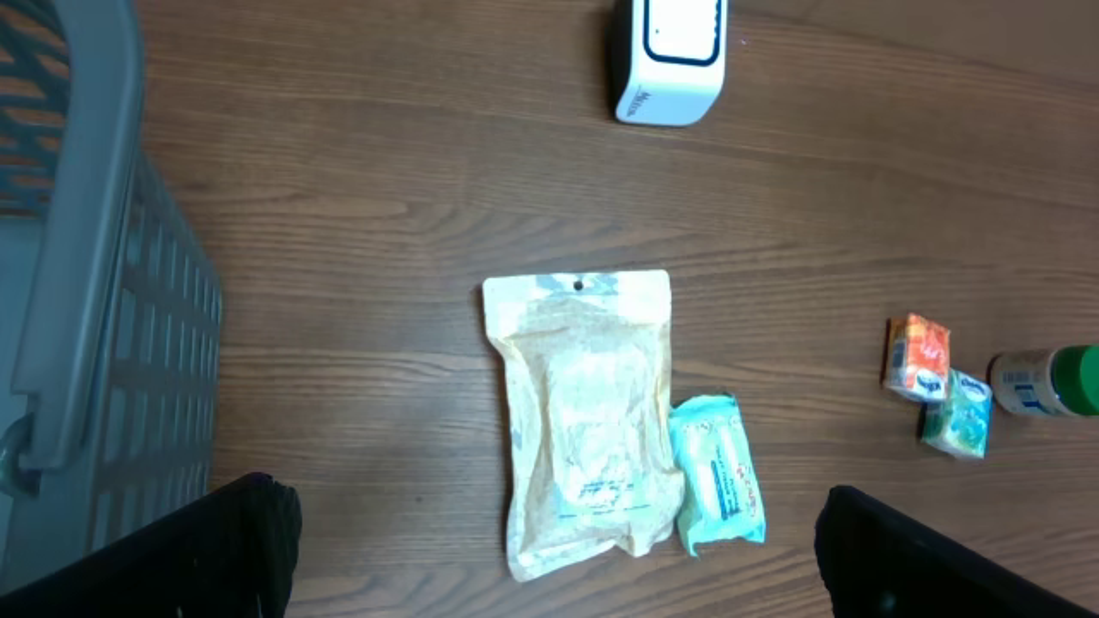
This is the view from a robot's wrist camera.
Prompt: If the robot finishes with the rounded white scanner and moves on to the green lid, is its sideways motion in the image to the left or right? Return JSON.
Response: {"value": "right"}

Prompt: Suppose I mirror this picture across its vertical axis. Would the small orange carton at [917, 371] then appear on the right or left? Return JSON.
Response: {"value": "left"}

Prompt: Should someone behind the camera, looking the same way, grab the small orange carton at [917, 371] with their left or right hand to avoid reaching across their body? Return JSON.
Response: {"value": "right"}

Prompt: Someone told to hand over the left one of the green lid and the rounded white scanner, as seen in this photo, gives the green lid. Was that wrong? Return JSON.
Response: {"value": "yes"}

